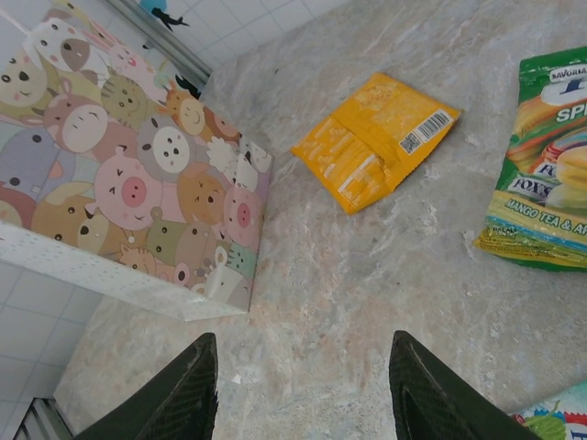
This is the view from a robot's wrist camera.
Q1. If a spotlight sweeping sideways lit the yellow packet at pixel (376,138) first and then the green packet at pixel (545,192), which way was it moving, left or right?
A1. right

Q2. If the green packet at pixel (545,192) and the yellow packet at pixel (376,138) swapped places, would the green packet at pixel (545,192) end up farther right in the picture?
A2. no

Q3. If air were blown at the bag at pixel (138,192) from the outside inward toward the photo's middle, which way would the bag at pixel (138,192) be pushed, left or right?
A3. right

